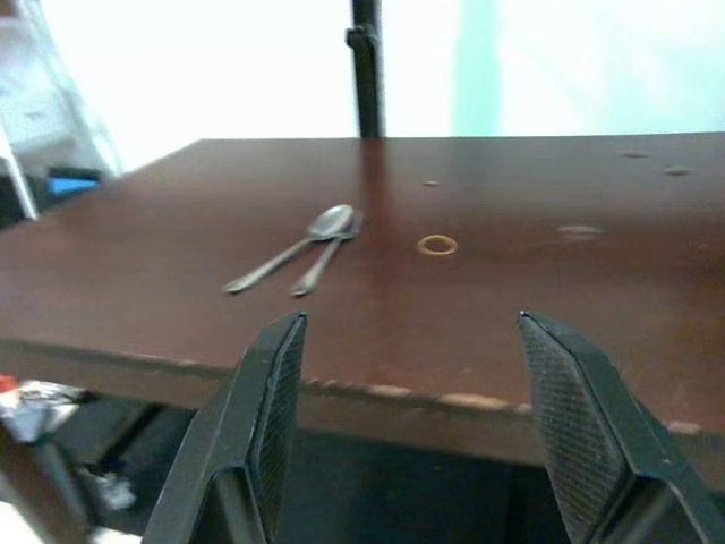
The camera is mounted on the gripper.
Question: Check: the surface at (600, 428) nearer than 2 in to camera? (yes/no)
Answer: No.

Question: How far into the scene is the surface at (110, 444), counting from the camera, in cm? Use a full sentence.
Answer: The surface at (110, 444) lies at roughly 90.0 cm from the camera.

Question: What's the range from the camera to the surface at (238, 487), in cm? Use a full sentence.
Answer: The surface at (238, 487) has a depth from the camera of 6.6 cm.

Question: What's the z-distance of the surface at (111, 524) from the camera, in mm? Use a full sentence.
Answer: From the lens, the surface at (111, 524) is about 860 mm away.

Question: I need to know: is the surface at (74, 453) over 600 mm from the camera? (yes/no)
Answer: Yes.

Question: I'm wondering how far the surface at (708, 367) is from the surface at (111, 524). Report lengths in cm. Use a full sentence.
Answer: Measured point to point, the surface at (111, 524) and the surface at (708, 367) are 98.6 cm apart.

